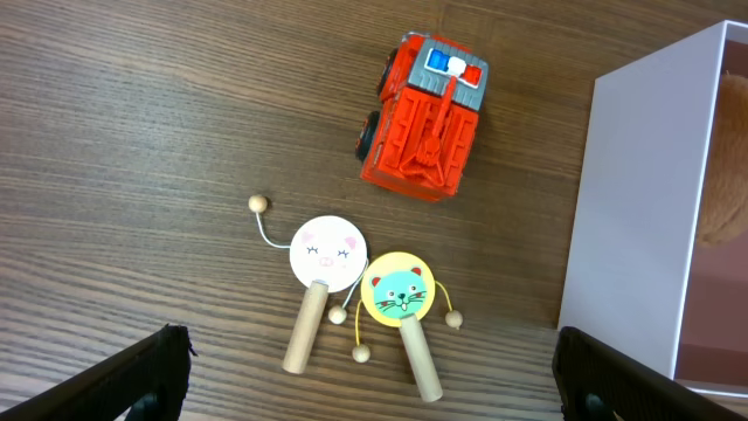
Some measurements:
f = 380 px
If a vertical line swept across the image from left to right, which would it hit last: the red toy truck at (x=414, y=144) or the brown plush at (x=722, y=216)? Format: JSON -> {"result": "the brown plush"}
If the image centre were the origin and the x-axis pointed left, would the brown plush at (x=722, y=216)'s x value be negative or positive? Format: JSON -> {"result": "negative"}
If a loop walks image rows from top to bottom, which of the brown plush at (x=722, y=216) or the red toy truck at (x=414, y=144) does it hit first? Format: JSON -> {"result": "the red toy truck"}
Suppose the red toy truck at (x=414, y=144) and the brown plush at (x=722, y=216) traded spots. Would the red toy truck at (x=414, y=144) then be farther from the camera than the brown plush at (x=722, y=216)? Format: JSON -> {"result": "yes"}
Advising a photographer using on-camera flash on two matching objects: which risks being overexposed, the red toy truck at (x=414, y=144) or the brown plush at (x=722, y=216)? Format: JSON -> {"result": "the red toy truck"}
